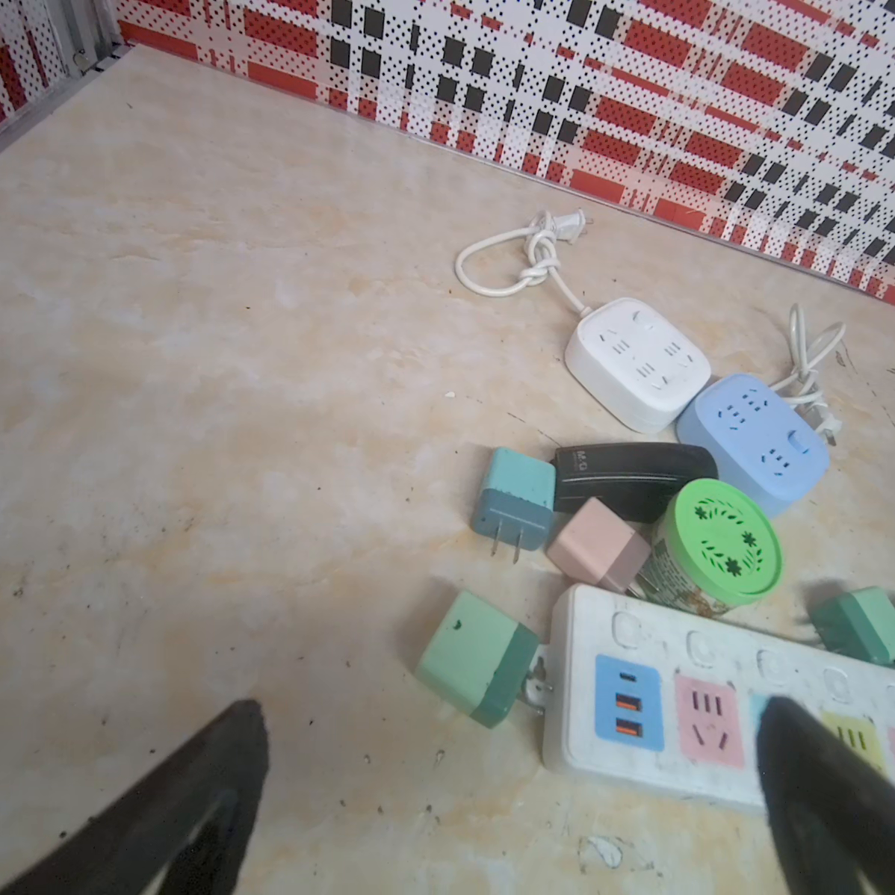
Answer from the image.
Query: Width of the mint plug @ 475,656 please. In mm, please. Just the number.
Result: 46
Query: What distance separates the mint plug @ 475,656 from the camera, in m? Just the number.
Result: 0.228
